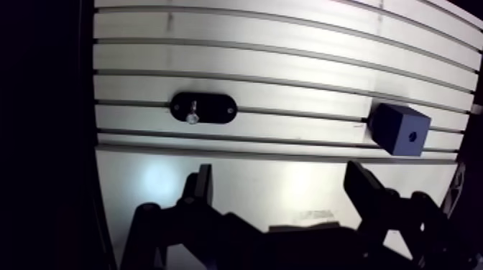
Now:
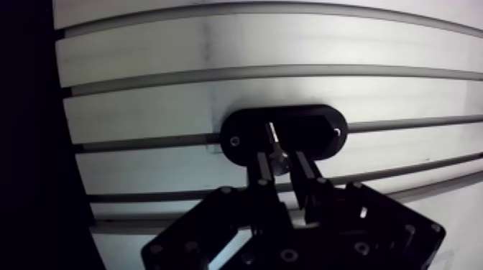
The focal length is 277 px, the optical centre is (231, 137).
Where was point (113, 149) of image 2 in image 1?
[116, 104]
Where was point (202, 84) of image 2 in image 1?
[164, 77]
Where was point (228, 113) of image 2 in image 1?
[176, 93]
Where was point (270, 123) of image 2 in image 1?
[195, 100]
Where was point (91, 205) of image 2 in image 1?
[98, 134]
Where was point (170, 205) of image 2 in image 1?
[141, 138]
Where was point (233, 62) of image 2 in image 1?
[181, 68]
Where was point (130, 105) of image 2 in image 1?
[128, 83]
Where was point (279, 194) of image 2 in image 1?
[198, 140]
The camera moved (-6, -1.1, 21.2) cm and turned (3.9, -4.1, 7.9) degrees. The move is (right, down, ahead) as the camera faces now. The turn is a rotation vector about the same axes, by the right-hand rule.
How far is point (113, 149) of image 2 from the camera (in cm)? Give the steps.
In image 1: (116, 104)
Lens distortion: too large to triangulate
Estimated depth: about 22.0 cm
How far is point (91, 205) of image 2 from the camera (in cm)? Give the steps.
In image 1: (98, 134)
Lens distortion: too large to triangulate
Estimated depth: about 23.2 cm
